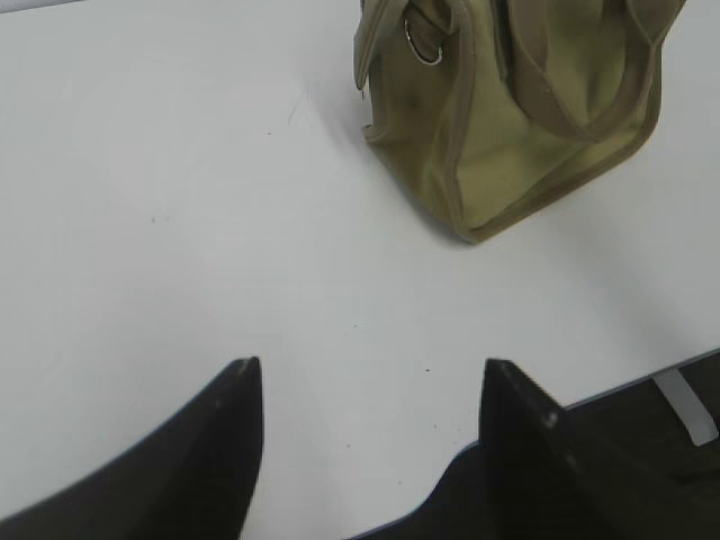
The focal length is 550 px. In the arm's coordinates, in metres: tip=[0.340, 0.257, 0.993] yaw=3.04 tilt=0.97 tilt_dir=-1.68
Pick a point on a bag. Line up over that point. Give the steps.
Bag: at (512, 124)
Where the gripper would land: below the image
Gap right in the image ≈ 0.097 m
Gap up in the image ≈ 0.233 m
Image right, in the arm's axes = (cos(yaw), sin(yaw)) = (cos(3.04), sin(3.04)) = (-0.995, 0.101)
Image up, in the arm's axes = (-sin(yaw), cos(yaw)) = (-0.101, -0.995)
Move = gap right × image right + gap up × image up = 0.097 × (-0.995, 0.101) + 0.233 × (-0.101, -0.995) = (-0.120, -0.222) m
New position = tip + move = (0.340, 0.257) + (-0.120, -0.222) = (0.220, 0.035) m
Length of the move = √((-0.120)² + (-0.222)²) = 0.252 m
Lined up before the move (within 0.02 m)? 0.252 ≥ 0.02, so no
